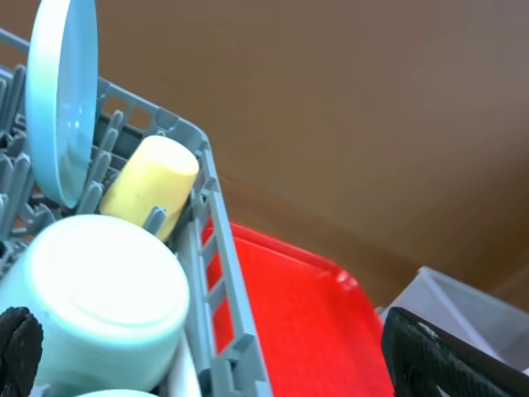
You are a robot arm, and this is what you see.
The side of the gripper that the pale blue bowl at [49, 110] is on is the left.
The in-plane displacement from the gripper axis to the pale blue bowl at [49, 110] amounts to 10.1 centimeters to the left and 2.5 centimeters up.
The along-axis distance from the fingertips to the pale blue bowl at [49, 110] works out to 15.1 centimeters.
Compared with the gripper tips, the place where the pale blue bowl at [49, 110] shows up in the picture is higher.
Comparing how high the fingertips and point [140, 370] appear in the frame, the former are higher.
